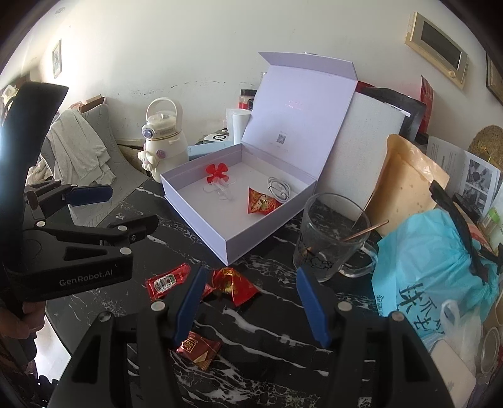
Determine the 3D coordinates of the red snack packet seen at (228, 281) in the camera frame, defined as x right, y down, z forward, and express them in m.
(-0.029, 0.083, 0.240)

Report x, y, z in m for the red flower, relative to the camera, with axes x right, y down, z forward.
(-0.073, -0.100, 0.414)

